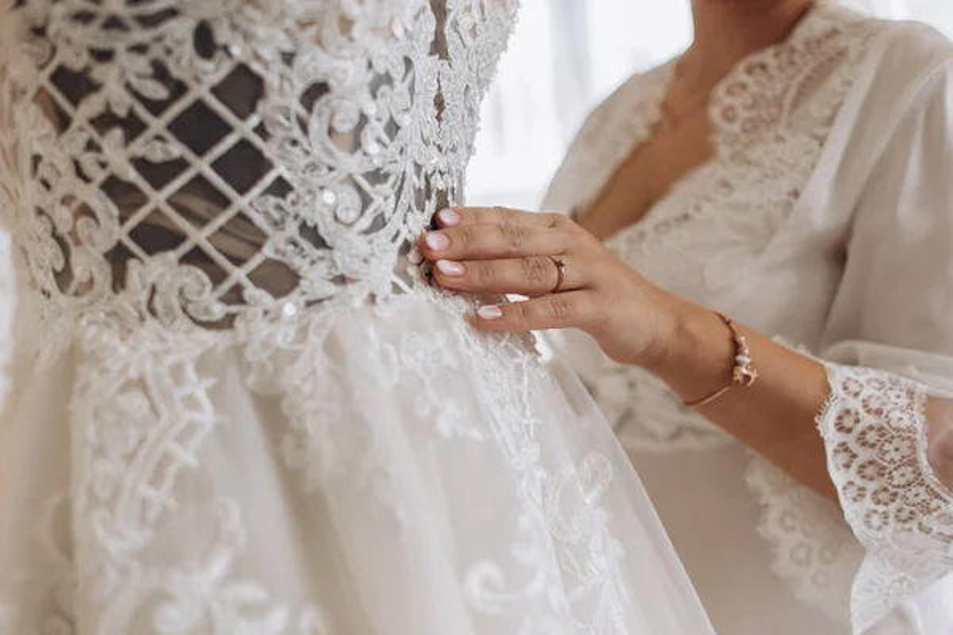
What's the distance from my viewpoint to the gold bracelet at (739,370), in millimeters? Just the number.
905
